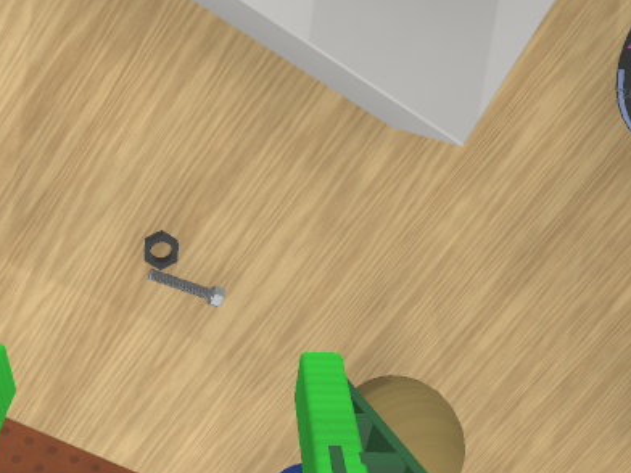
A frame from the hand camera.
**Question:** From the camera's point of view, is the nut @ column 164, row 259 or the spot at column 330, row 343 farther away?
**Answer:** the spot at column 330, row 343

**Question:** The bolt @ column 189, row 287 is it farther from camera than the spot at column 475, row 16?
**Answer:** yes

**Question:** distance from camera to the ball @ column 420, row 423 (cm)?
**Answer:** about 22.8 cm

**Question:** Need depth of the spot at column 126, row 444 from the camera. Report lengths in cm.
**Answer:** about 24.0 cm

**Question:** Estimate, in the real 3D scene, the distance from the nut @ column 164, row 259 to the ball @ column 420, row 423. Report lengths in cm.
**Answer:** about 12.2 cm

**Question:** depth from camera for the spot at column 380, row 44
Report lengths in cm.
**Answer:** about 16.9 cm

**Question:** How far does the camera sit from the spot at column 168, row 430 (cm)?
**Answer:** about 24.5 cm

